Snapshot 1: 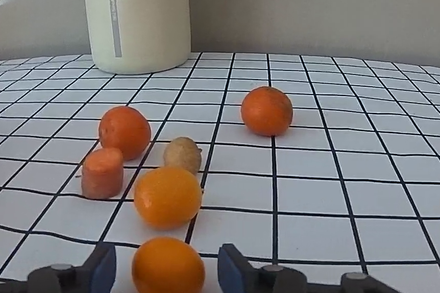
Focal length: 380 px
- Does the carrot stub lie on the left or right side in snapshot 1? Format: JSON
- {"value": "left"}
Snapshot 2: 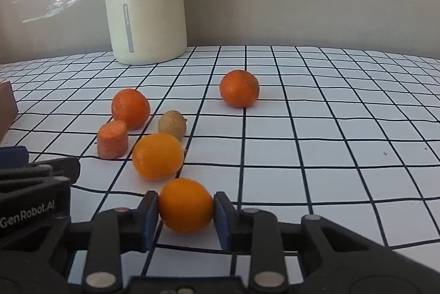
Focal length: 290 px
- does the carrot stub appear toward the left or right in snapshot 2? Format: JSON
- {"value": "left"}
